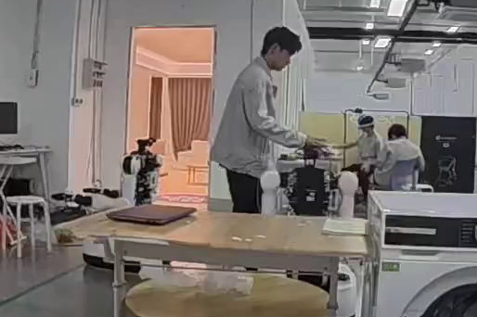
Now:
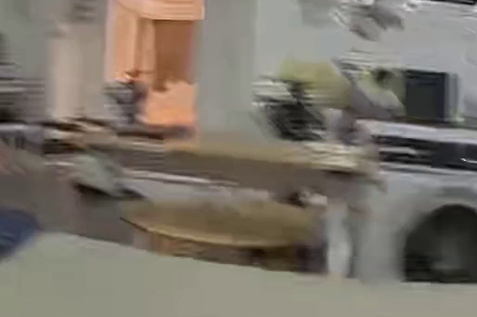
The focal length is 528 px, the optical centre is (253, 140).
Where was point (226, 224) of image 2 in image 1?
[232, 313]
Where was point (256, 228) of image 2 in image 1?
[265, 316]
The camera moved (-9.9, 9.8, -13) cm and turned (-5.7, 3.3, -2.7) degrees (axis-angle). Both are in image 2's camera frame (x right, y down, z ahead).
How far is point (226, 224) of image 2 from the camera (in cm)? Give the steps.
Same point in image 1: (232, 313)
Lens distortion: too large to triangulate
Estimated depth ≈ 203.4 cm
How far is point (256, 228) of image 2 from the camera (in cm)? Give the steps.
Same point in image 1: (265, 316)
Lens distortion: too large to triangulate
Estimated depth ≈ 204.5 cm
